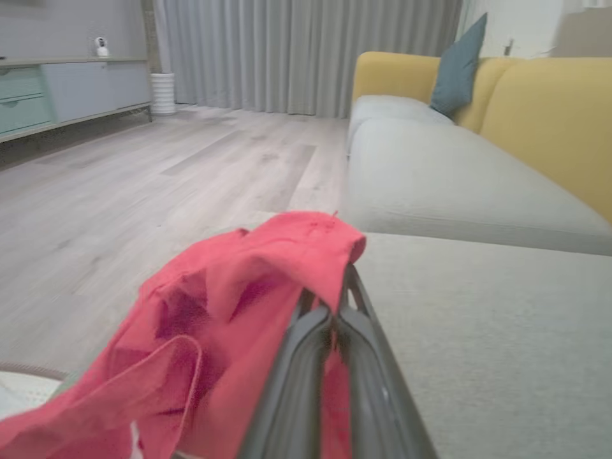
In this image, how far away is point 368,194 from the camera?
0.69 metres

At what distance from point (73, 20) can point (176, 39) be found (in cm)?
136.9

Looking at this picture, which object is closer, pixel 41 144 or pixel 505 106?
pixel 505 106

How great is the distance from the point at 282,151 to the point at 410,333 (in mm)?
2071

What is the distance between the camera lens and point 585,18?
3.997 ft

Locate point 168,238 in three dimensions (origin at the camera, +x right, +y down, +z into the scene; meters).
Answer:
(-0.484, 0.034, 1.142)

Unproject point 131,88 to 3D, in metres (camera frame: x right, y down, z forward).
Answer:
(-1.348, -1.095, 2.534)

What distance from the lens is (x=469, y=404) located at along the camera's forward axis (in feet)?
0.69

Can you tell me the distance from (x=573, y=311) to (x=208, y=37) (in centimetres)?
408.3

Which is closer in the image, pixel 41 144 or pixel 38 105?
pixel 38 105

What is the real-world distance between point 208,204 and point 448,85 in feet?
4.75

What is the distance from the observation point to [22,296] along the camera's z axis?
867 millimetres

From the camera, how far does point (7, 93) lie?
1636 millimetres

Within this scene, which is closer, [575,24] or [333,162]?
[575,24]

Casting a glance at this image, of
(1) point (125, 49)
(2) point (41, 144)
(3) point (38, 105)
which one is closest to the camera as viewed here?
(3) point (38, 105)

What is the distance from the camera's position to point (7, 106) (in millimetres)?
1644

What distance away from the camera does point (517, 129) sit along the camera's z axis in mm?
1116

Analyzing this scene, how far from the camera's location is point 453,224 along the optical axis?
1.937ft

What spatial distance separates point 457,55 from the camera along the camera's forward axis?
168.4 centimetres

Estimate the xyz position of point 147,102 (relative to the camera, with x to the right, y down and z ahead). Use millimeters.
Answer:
(-1333, -1074, 2757)

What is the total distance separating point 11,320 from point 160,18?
356.7cm

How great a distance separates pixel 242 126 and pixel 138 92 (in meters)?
0.84

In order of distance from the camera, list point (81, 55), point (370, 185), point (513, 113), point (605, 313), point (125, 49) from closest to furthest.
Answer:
point (605, 313) → point (370, 185) → point (513, 113) → point (81, 55) → point (125, 49)
